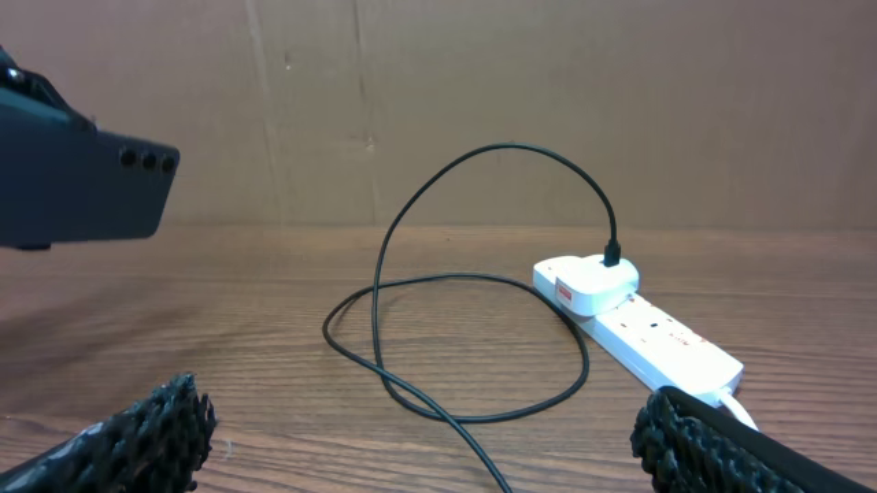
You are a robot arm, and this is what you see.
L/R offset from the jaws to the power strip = right 18 cm
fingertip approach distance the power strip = 20 cm
